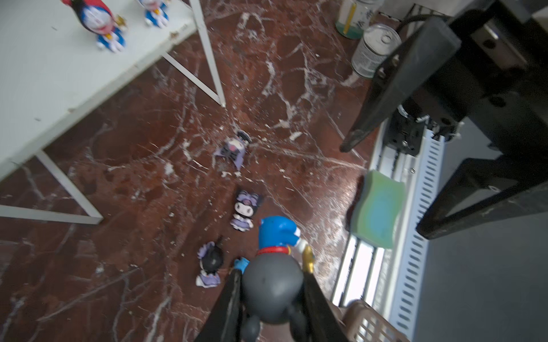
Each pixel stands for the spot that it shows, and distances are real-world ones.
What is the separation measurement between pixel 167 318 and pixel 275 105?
386 mm

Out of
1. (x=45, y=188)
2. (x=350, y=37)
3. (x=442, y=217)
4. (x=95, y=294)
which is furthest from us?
(x=350, y=37)

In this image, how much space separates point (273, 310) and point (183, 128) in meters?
0.368

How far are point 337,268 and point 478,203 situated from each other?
9.22 inches

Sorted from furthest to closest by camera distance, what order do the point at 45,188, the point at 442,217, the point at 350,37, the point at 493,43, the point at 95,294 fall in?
the point at 350,37 > the point at 45,188 > the point at 95,294 > the point at 442,217 > the point at 493,43

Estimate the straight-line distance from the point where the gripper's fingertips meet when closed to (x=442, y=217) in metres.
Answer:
0.140

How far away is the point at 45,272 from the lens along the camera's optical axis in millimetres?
291

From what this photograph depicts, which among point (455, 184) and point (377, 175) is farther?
point (377, 175)

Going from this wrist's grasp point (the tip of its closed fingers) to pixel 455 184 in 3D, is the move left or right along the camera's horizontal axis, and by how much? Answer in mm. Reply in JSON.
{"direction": "right", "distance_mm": 146}

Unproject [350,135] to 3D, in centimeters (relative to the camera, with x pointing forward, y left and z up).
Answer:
(13.7, -5.5, 2.3)

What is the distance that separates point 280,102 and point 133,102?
29.5 centimetres

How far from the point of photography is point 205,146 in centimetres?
36.4

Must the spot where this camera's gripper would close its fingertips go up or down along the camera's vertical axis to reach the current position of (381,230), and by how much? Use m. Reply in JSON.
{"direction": "down", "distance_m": 0.040}

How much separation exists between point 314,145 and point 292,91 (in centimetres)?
12.5

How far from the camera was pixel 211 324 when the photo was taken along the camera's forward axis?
0.061 m

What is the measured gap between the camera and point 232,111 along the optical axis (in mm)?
390

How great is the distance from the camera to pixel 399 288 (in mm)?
311

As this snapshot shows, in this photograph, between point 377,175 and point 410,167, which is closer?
point 377,175

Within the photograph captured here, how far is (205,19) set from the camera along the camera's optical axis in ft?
1.498

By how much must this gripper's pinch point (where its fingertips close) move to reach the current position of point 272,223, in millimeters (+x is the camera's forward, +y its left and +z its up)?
(3, 0, 26)

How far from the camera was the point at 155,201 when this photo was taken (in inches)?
13.00

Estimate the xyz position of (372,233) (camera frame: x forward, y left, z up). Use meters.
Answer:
(0.304, -0.158, -0.094)

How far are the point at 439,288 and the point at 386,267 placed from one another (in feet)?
0.296

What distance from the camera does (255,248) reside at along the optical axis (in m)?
0.318

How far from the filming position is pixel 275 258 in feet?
0.279

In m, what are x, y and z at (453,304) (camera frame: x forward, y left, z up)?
(0.309, -0.291, -0.203)

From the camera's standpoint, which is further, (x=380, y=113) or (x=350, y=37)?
(x=350, y=37)
